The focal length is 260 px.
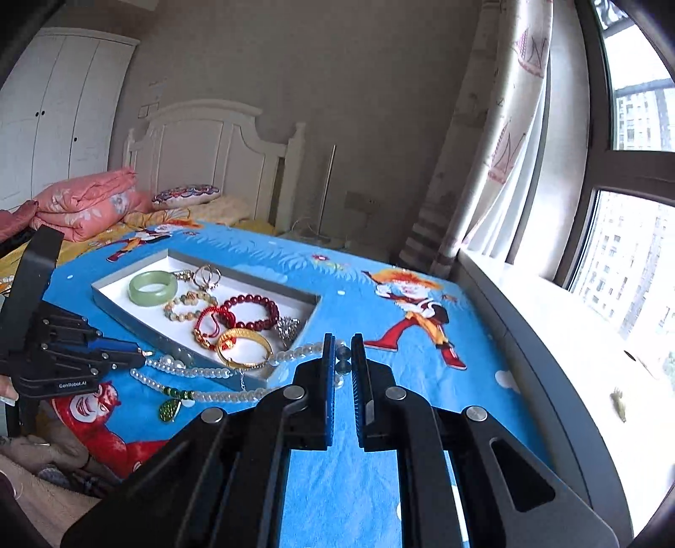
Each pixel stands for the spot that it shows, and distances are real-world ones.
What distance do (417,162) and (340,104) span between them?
479 mm

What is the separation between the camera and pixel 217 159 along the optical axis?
1265 millimetres

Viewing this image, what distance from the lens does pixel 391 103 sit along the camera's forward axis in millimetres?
1039

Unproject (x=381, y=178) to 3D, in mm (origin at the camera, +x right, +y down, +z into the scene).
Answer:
(204, -487, 1187)

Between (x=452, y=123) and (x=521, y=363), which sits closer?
(x=521, y=363)

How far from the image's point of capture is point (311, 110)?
3.659 feet

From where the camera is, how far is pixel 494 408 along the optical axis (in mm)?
239

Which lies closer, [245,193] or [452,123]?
[452,123]

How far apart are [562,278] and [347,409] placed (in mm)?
890

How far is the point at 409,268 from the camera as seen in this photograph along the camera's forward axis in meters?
0.966

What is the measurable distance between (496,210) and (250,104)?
51.95 inches

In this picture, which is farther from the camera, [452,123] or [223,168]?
[223,168]

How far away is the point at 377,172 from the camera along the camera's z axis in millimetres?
1181

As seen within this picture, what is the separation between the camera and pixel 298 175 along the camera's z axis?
124.4cm

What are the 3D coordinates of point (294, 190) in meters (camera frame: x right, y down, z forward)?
(-0.228, -0.449, 1.255)

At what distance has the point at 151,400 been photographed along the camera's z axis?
16.8cm

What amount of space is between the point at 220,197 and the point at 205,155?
1.113 feet

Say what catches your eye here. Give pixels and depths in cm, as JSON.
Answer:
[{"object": "tray", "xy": [203, 363], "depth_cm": 20.5}, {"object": "headboard", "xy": [203, 143], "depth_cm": 124.2}]
